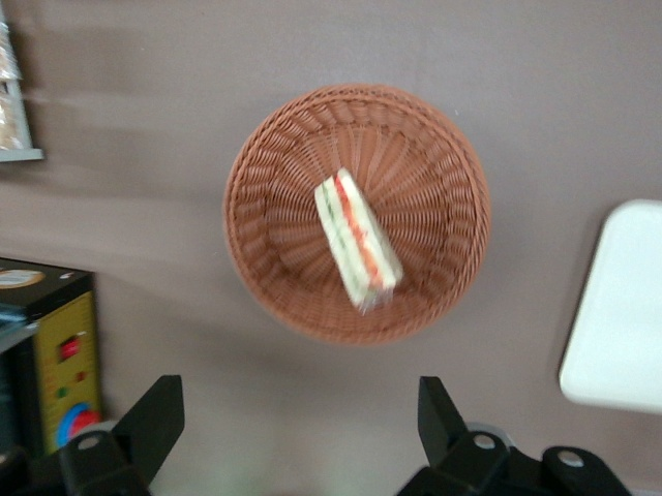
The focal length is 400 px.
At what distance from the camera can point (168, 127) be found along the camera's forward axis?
0.484m

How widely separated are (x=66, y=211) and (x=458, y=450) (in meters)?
0.586

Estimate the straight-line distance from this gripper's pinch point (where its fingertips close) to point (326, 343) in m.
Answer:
0.394

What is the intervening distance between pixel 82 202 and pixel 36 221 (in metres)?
0.076

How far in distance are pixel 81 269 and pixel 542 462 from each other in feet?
1.989

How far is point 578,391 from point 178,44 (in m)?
0.659

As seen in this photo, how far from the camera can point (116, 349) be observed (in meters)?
0.587

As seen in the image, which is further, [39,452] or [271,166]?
[39,452]

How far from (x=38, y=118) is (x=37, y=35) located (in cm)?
9.3

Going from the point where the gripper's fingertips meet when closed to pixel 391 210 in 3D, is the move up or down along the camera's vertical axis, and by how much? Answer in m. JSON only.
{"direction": "up", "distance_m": 0.103}

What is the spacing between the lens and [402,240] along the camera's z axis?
1.582 feet

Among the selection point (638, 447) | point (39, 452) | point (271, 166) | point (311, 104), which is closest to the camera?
point (311, 104)

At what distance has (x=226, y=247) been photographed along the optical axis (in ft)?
1.717

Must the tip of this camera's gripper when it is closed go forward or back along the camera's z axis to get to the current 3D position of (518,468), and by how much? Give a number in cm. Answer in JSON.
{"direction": "back", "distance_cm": 6.4}

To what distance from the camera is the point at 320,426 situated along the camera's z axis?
0.592m

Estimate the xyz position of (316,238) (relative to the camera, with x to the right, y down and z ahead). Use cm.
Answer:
(-2.2, -1.9, 49.4)

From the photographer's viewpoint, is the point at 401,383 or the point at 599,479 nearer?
the point at 599,479

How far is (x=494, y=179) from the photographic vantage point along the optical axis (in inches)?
18.33

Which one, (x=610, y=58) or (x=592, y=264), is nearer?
(x=610, y=58)

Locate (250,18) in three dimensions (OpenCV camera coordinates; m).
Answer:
(-0.091, -0.260, 0.439)

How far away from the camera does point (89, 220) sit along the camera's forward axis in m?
0.530

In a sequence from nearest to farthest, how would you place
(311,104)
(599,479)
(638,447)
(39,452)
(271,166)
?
(599,479) < (311,104) < (271,166) < (39,452) < (638,447)

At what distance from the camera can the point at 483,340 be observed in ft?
1.730

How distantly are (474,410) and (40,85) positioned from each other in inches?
27.55

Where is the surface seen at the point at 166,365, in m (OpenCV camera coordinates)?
(-0.246, 0.164, 0.586)

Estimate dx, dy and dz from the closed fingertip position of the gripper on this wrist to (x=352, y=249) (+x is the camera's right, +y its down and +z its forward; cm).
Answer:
(3.1, -5.6, 24.0)

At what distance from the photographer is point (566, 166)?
0.454 meters
